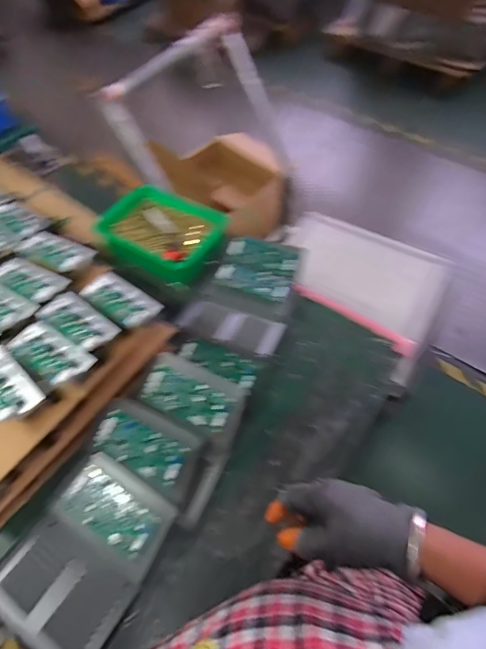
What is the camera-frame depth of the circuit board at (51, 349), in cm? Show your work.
Edges: (21, 330), (84, 373)
Real size parallel to the image plane ≈ 11.1 cm
Size in the image = √((84 − 21)² + (373 − 330)²) = 76 px
Focal length ≈ 390 px
Depth = focal length × real size ÷ size in the image = 390 × 11.1 ÷ 76 = 57.0 cm
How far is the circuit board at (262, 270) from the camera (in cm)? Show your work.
Edges: (222, 257), (294, 280)
Real size parallel to the image plane ≈ 15.8 cm
Size in the image = √((294 − 222)² + (280 − 257)²) = 76 px
Depth = focal length × real size ÷ size in the image = 390 × 15.8 ÷ 76 = 81.1 cm
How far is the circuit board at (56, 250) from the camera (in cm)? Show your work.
Edges: (24, 240), (86, 266)
Real size parallel to the image plane ≈ 11.9 cm
Size in the image = √((86 − 24)² + (266 − 240)²) = 67 px
Depth = focal length × real size ÷ size in the image = 390 × 11.9 ÷ 67 = 69.3 cm
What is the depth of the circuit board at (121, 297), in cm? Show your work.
Edges: (92, 281), (149, 321)
Real size parallel to the image plane ≈ 11.1 cm
Size in the image = √((149 − 92)² + (321 − 281)²) = 70 px
Depth = focal length × real size ÷ size in the image = 390 × 11.1 ÷ 70 = 61.8 cm
